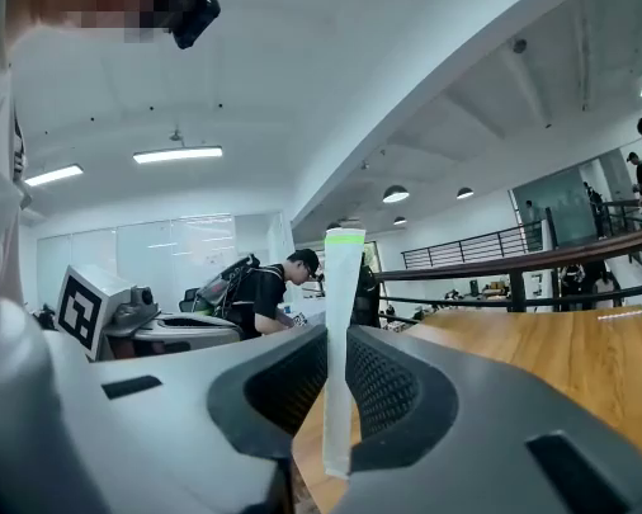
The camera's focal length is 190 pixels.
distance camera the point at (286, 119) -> The depth is 289.6 centimetres.
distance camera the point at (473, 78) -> The depth is 188.3 centimetres.
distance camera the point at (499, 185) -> The depth is 430.5 centimetres.
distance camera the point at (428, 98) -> The depth is 97.0 centimetres.
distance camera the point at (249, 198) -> The depth is 359.7 centimetres.
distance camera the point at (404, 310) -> The depth is 761.0 centimetres.
